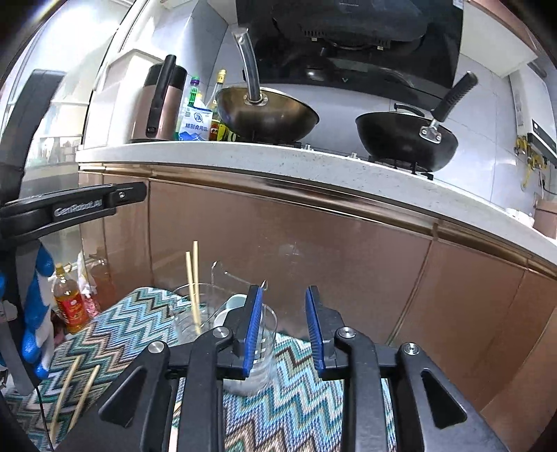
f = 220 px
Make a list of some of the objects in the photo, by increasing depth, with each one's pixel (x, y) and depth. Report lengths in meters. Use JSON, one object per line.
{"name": "wooden chopstick", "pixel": [196, 315], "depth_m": 0.263}
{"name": "black wok", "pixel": [413, 139], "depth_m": 0.406}
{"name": "brown electric kettle", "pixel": [157, 113], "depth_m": 0.420}
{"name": "black wok", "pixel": [256, 113], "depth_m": 0.490}
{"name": "glass sauce bottle", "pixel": [219, 131], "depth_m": 0.728}

